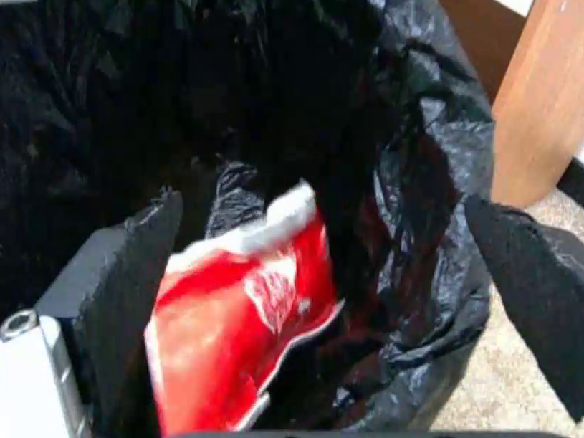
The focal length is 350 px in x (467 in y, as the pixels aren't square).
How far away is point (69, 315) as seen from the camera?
0.233 ft

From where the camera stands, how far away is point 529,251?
0.303ft

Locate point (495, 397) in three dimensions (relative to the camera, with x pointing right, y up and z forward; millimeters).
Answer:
(246, -162, 421)

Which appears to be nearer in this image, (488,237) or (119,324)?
(119,324)

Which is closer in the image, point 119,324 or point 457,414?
point 119,324

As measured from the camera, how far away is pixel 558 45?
0.374 metres

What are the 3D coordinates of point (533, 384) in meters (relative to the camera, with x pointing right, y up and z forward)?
(0.302, -0.155, 0.433)

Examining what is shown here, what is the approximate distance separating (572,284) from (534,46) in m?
0.361

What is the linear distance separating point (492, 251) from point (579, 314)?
32mm

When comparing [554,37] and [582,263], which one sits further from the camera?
[554,37]

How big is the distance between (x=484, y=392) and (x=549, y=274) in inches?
16.00

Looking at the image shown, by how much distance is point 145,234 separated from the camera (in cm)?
9.9

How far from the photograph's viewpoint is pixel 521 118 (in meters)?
0.420

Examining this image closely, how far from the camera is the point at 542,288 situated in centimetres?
8.8

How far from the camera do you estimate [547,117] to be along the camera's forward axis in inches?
17.82

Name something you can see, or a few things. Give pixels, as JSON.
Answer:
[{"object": "red-and-white pack", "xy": [239, 320]}]

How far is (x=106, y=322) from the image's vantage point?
0.262ft

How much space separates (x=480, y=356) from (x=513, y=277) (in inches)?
16.17
